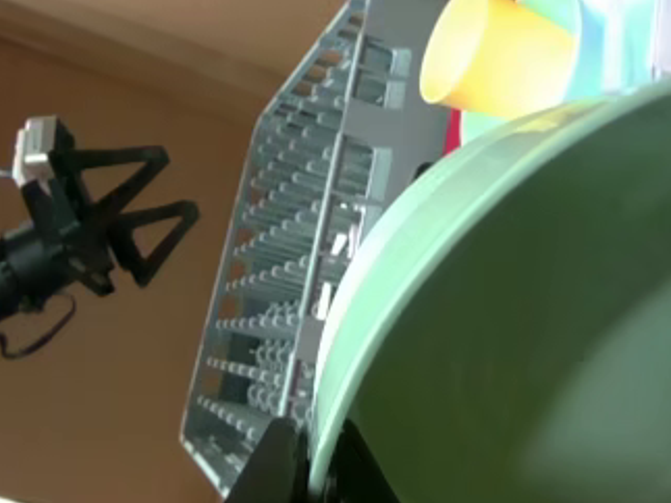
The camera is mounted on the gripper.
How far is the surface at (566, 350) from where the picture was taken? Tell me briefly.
Close to 14.4 cm.
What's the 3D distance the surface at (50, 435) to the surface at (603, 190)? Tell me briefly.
Around 105.3 cm.
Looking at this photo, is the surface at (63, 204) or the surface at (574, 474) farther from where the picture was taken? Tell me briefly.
The surface at (63, 204).
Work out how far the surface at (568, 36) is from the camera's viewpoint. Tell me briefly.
Maybe 37.2 cm.
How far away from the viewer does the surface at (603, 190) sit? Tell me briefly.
Roughly 12.1 cm from the viewpoint.
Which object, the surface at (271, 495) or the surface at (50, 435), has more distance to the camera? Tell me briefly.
My answer is the surface at (50, 435).
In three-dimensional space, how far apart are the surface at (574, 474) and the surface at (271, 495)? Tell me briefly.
Somewhere around 10.1 cm.
